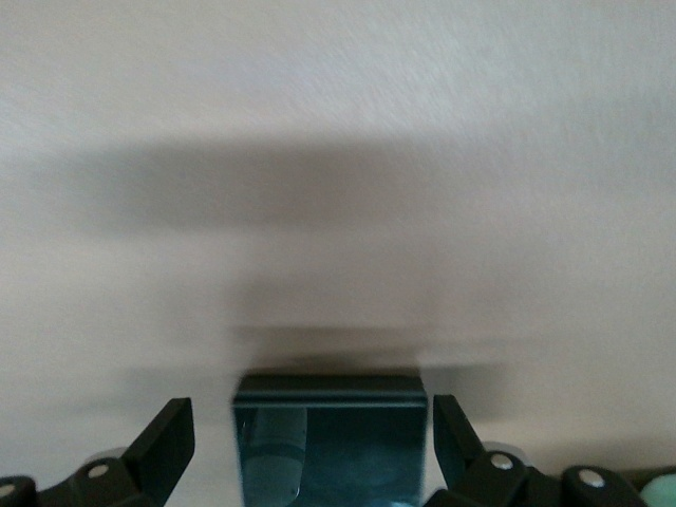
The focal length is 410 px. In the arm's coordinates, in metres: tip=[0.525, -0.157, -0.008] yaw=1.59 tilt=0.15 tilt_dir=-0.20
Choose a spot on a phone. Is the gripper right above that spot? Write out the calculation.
Phone: pixel (330, 437)
Spot straight below the gripper: (313, 403)
Gap right in the picture ≈ 0.007 m
Gap up in the picture ≈ -0.004 m
Picture right, in the arm's axes = (cos(yaw), sin(yaw)) = (cos(1.59), sin(1.59)) = (-0.019, 1.000)
Picture up, in the arm's axes = (-sin(yaw), cos(yaw)) = (-1.000, -0.019)
Move = gap right × picture right + gap up × picture up = 0.007 × (-0.019, 1.000) + (-0.004) × (-1.000, -0.019) = (0.004, 0.007) m
Goal = tip + move = (0.525, -0.157) + (0.004, 0.007) = (0.529, -0.150) m
Distance to move = √(0.004² + 0.007²) = 0.008 m
Lined up (within 0.02 m)? 0.008 < 0.02, so yes
